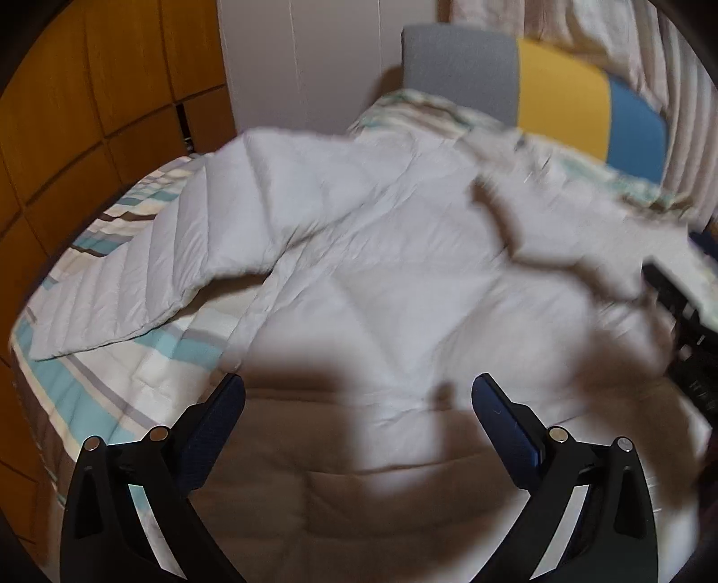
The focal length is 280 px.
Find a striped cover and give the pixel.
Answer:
(103, 385)

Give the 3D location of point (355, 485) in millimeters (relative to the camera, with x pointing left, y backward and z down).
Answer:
(2, -93, 73)

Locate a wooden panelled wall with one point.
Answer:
(90, 103)

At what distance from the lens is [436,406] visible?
0.121 m

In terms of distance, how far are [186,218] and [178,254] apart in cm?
3.8

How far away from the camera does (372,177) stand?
0.225 m

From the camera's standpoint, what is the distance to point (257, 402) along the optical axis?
11.8 centimetres

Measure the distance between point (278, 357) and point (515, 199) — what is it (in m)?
0.237

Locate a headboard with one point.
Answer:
[530, 85]

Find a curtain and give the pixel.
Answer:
[605, 32]

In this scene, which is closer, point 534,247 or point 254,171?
point 534,247

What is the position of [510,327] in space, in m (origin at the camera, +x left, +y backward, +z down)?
(-0.081, -0.133, 0.014)

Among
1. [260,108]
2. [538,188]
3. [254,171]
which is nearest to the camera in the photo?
[254,171]

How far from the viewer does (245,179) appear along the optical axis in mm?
193

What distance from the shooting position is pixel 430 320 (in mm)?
146

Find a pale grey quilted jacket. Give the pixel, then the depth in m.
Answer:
(404, 278), 0.161 m

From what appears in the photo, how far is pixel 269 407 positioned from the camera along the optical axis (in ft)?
0.383

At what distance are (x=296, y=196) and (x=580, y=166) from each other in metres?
0.932

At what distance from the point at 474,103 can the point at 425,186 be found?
0.733m

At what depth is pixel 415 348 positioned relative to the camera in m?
0.138

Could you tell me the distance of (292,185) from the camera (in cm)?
19.1

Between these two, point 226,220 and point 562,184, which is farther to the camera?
point 562,184
